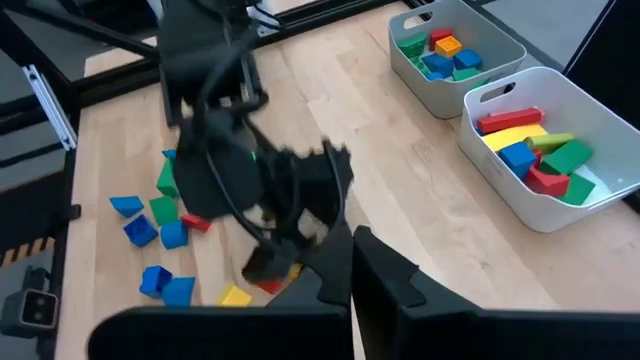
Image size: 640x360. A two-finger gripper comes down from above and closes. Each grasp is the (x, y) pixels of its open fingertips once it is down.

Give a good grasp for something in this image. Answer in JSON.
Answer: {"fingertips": [[124, 193], [136, 221]]}

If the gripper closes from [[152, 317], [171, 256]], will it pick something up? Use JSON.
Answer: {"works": true}

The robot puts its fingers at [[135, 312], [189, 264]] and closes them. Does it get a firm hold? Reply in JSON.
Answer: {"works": true}

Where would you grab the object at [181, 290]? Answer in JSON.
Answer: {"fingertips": [[164, 309], [177, 264]]}

